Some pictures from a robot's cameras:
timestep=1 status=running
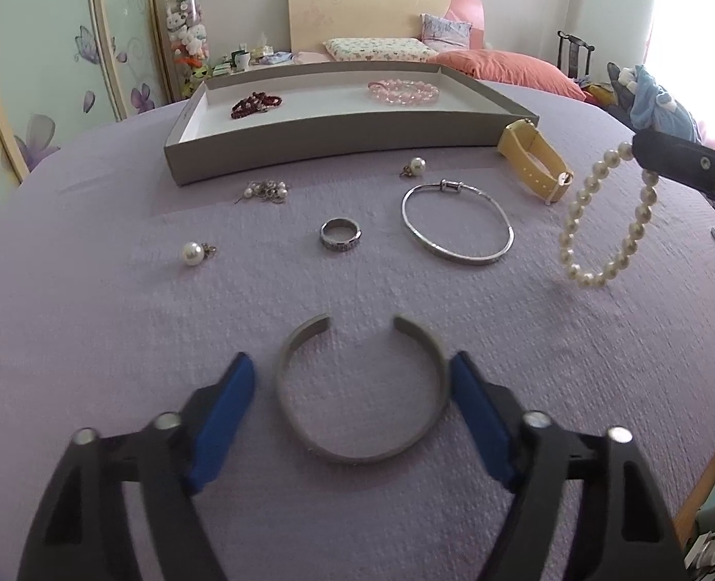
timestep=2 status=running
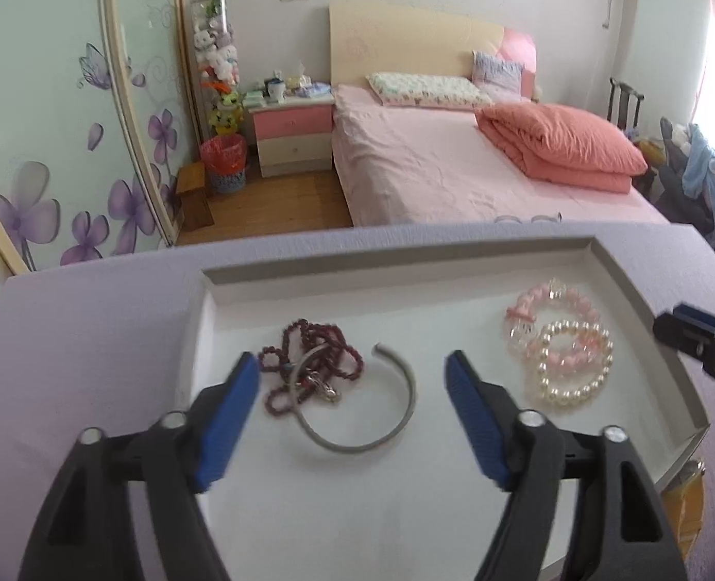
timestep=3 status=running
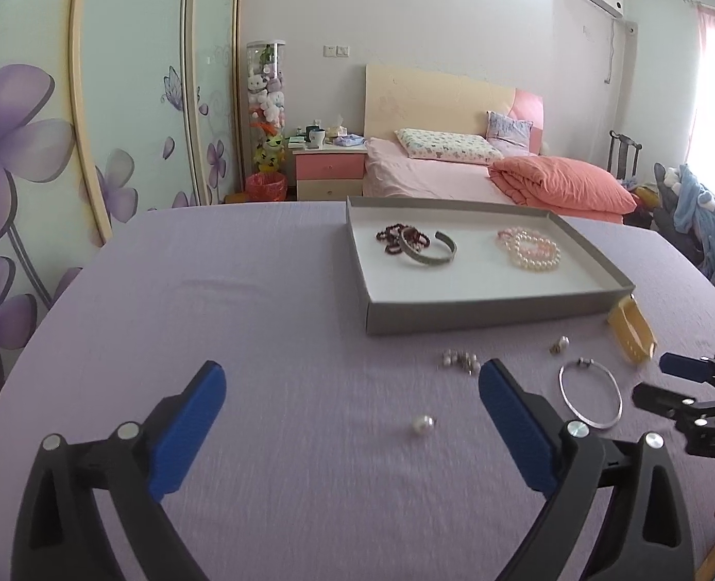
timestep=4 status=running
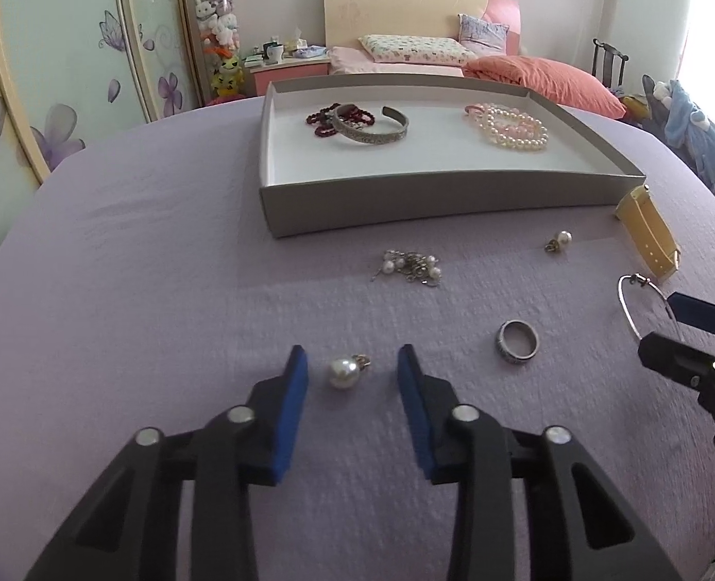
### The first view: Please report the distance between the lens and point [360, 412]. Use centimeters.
Somewhere near 11.3 centimeters.

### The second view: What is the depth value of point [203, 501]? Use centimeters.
11.8 centimeters or so.

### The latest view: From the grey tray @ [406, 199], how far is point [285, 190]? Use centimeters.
approx 6.5 centimeters

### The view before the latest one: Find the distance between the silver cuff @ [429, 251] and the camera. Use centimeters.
The depth is 35.6 centimeters.

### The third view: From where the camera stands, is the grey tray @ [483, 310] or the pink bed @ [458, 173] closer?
It looks like the grey tray is nearer.

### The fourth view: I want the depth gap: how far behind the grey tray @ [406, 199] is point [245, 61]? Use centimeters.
by 123.2 centimeters

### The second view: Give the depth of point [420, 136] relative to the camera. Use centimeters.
I'd estimate 116.4 centimeters.

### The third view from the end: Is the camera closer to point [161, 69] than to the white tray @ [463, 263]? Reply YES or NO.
NO

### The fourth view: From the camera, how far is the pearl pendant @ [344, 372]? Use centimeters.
Approximately 11.8 centimeters.

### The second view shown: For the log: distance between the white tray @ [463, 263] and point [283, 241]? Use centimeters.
I'd say 14.4 centimeters.

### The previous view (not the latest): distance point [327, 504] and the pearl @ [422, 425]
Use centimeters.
Estimated: 7.5 centimeters.

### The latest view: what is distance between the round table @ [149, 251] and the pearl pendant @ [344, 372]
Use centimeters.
roughly 14.6 centimeters

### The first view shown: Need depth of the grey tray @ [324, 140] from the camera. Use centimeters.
Roughly 20.9 centimeters.

